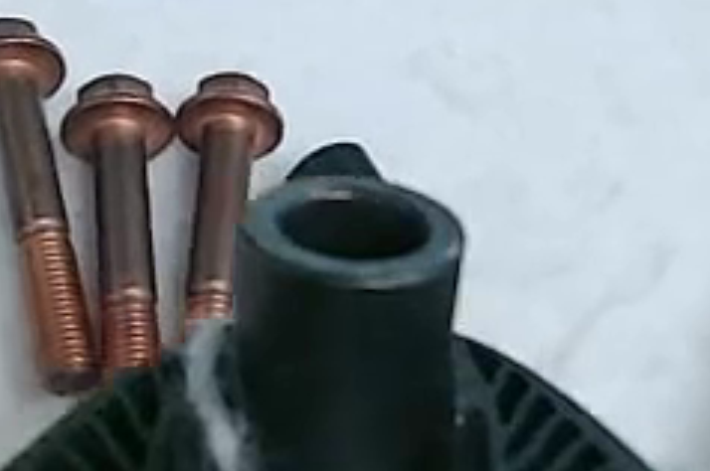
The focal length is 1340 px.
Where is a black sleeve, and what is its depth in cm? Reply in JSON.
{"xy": [347, 311], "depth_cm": 11.8}
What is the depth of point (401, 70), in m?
0.296
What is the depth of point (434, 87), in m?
0.294
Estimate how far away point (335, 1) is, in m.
0.307
